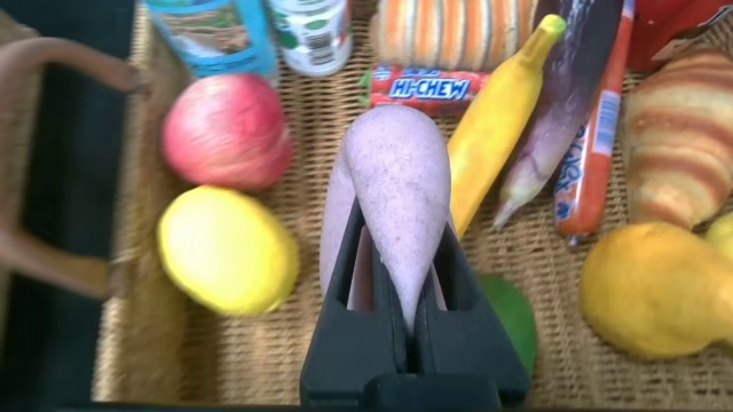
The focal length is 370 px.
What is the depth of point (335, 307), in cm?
8.1
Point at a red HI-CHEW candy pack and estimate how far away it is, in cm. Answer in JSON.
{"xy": [439, 92], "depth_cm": 24.5}
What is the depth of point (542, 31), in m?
0.188
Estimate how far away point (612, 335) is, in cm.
20.1
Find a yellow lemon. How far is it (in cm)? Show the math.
Location: (227, 246)
Edge pixels: (172, 202), (283, 301)
Size in the image = √((283 - 172)² + (301 - 202)²) = 149 px
Real size ≈ 7.8 cm
Distance from the camera = focal length × real size / size in the image = 370 × 7.8 / 149 = 19.4 cm
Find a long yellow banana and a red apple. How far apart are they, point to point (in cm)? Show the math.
Long yellow banana: pixel (482, 142), depth ≈ 21.3 cm
Red apple: pixel (227, 143), depth ≈ 19.1 cm
Difference across the image ≈ 13.8 cm
Depth difference = 21.3 - 19.1 = 2.2 cm
Distance = √(difference across the image² + depth difference²) = √(13.8² + 2.2²) = 14.0 cm
